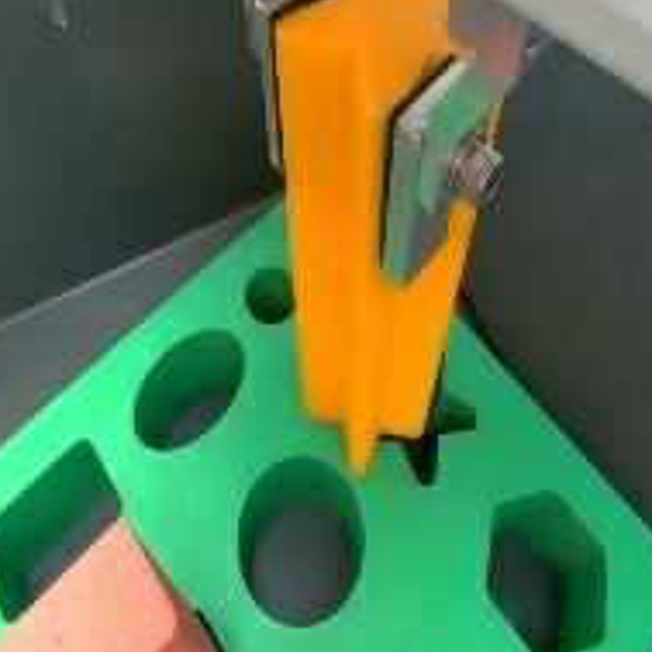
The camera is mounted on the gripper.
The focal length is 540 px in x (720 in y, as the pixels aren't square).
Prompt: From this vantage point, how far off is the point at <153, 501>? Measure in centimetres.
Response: 23.1 centimetres.

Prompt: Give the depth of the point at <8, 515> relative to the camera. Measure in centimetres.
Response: 23.2 centimetres.

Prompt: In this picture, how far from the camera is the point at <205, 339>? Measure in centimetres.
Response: 27.0 centimetres.

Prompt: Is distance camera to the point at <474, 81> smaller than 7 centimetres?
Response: No.

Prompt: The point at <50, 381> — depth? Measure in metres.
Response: 0.305 metres.

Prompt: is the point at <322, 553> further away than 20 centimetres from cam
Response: Yes.

